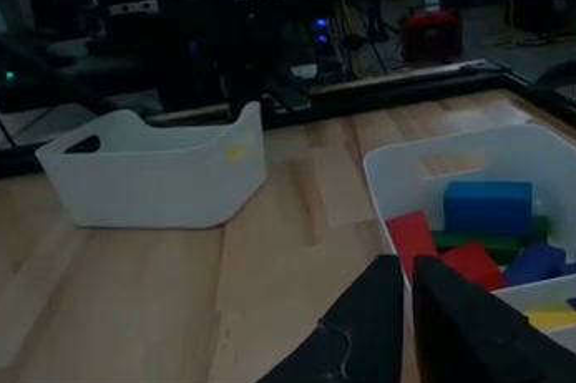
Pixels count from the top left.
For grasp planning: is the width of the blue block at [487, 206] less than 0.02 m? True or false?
False

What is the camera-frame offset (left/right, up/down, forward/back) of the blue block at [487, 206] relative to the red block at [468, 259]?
Right: 0.022 m, up: 0.032 m, forward: 0.043 m

